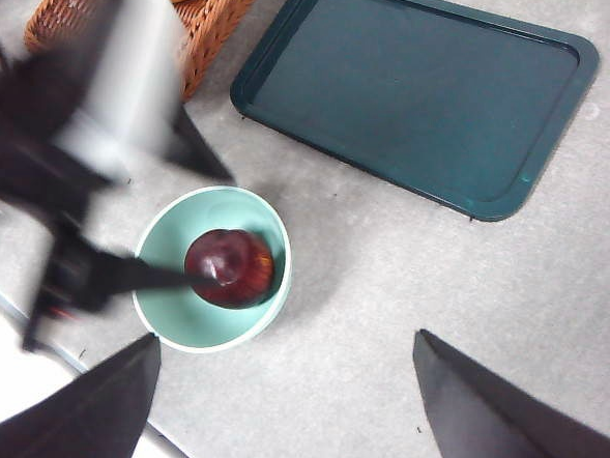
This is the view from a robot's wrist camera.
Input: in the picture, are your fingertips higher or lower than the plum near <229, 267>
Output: lower
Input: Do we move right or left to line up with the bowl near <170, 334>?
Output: left
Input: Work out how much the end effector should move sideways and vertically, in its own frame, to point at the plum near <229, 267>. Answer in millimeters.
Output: 40 mm to the left; 64 mm down
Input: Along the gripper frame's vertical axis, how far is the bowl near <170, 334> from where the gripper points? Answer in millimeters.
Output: 119 mm down
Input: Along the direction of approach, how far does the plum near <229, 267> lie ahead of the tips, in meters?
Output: 0.183 m
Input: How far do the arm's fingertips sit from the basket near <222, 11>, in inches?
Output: 13.9 in
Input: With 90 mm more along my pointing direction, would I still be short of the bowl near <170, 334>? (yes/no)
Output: yes
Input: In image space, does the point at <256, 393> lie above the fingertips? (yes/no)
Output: no
